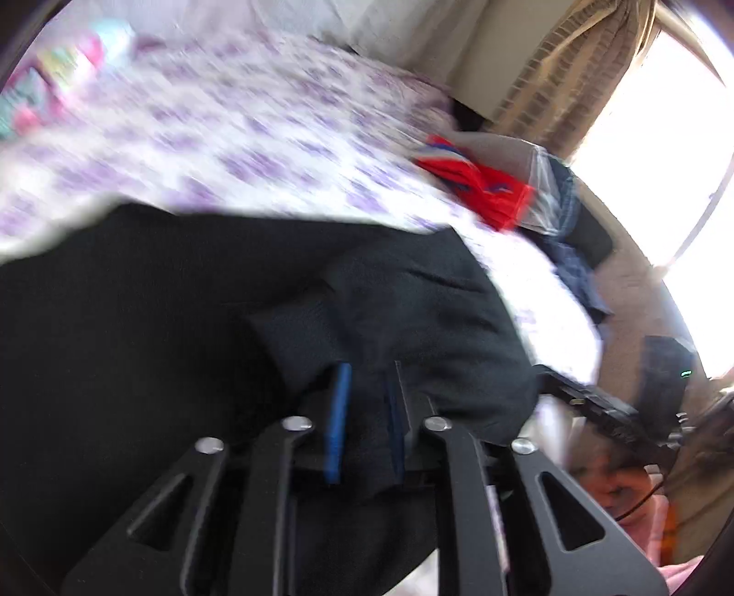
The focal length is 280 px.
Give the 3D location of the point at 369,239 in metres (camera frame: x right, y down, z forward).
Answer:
(0.003, -0.045, 0.204)

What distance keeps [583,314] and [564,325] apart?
0.430 feet

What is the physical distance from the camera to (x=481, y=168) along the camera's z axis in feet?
1.543

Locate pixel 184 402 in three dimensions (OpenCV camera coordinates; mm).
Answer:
(-71, 40, 89)

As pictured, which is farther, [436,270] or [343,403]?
[436,270]

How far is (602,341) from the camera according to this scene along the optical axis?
0.407 metres

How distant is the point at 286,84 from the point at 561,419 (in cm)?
71.0

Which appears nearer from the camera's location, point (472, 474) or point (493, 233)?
point (472, 474)

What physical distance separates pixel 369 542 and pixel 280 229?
0.174m

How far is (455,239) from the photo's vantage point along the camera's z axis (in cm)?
25.6

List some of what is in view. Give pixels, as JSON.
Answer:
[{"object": "curtain", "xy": [574, 83]}]

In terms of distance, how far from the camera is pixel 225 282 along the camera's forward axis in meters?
0.128

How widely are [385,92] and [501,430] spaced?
79.3 centimetres

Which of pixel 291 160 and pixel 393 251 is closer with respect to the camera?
pixel 393 251

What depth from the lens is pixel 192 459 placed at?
0.056 metres

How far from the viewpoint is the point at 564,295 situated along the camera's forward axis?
0.397m

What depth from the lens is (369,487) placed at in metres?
0.094

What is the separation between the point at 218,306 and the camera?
0.119 meters
